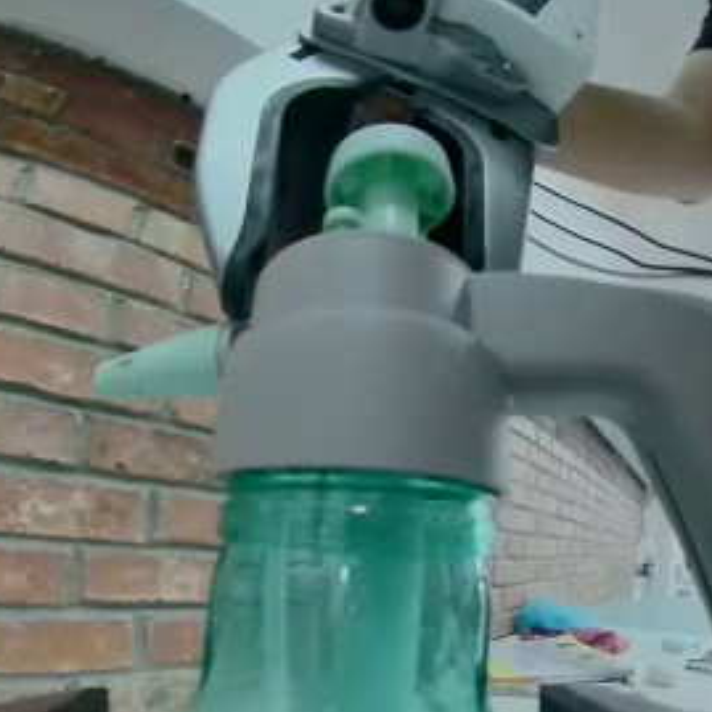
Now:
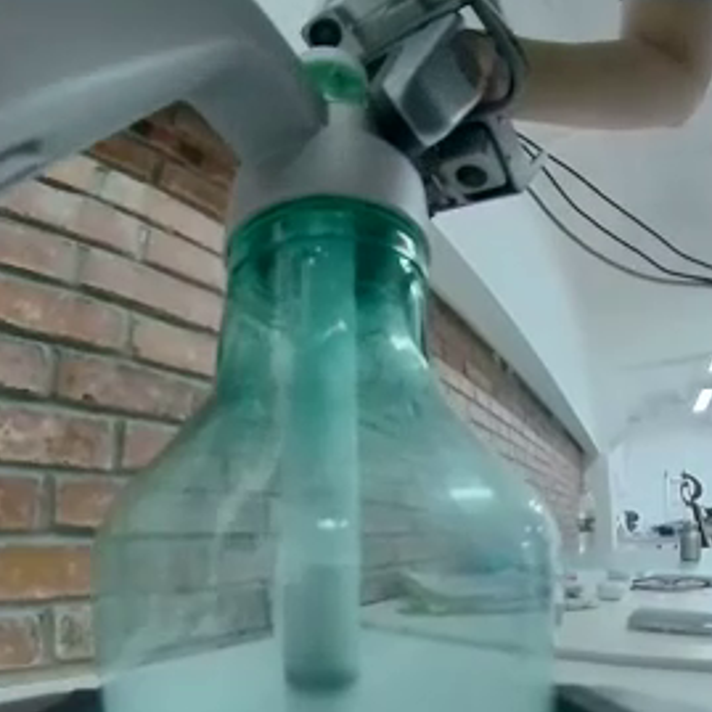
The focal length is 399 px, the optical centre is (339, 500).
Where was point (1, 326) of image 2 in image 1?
[29, 391]
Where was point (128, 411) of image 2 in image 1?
[164, 480]
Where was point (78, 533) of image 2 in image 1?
[107, 607]
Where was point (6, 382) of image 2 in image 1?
[34, 453]
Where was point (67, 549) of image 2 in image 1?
[96, 623]
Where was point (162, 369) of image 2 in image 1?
[202, 432]
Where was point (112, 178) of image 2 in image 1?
[152, 219]
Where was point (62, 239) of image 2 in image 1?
[97, 291]
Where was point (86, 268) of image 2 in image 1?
[122, 323]
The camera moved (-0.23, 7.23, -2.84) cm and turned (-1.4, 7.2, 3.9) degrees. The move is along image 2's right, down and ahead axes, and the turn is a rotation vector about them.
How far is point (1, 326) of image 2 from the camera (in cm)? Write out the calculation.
Same point in image 1: (29, 391)
Lens distortion: too large to triangulate
Depth by eye ≈ 26.8 cm
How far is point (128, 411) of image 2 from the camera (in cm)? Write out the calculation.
Same point in image 1: (164, 480)
Lens distortion: too large to triangulate
Depth by eye ≈ 36.0 cm
